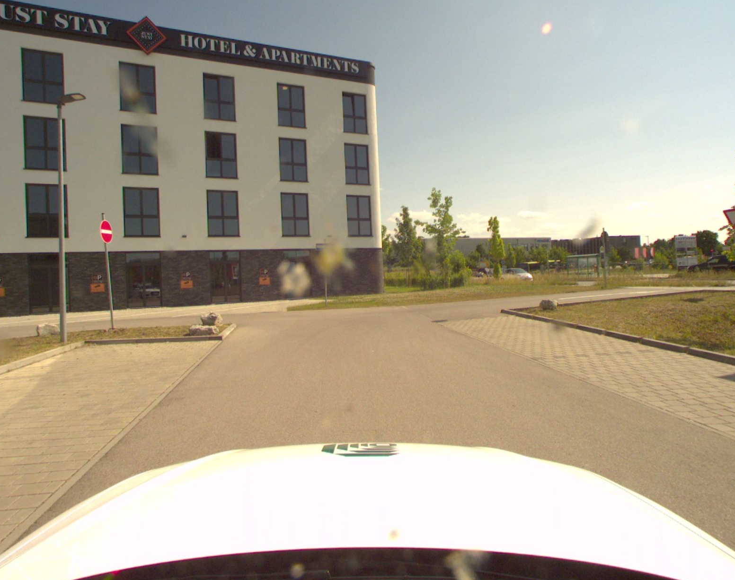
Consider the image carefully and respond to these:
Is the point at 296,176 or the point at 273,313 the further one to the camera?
the point at 296,176

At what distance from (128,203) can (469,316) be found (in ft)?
59.9

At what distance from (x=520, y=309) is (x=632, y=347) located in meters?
6.94

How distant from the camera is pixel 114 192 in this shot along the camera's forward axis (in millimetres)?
22252

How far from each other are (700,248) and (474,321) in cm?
3627

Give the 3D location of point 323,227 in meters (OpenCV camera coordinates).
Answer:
(-2.69, -3.73, 27.22)

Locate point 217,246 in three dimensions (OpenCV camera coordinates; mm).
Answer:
(-8196, -2363, 24511)

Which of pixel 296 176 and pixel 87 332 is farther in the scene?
pixel 296 176

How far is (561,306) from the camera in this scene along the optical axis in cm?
1594

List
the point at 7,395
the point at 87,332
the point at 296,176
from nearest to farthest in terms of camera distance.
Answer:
the point at 7,395 < the point at 87,332 < the point at 296,176

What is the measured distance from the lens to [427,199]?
1249 inches

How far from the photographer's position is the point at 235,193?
2507cm

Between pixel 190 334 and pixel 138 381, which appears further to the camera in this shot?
pixel 190 334

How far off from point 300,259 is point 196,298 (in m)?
6.20

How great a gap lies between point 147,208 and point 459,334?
18.9 metres

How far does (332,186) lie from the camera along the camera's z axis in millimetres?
27421

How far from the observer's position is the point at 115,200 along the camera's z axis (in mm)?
22252

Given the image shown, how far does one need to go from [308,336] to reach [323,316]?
503cm

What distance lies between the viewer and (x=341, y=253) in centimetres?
2769

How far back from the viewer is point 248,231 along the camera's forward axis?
25.2m

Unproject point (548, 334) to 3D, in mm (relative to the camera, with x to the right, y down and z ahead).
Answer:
(4093, 981, 10655)

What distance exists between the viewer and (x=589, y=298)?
17.8m

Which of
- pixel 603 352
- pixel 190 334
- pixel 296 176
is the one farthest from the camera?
pixel 296 176
